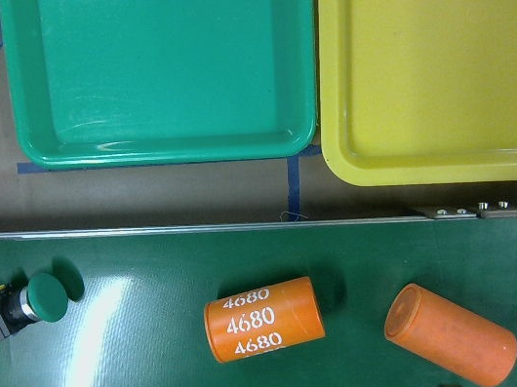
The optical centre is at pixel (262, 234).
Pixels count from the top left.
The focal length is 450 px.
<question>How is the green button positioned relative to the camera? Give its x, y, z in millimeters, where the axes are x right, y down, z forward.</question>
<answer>(-164, 48, 345)</answer>
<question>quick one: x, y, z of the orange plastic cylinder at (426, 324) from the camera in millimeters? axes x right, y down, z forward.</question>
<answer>(113, 62, 313)</answer>
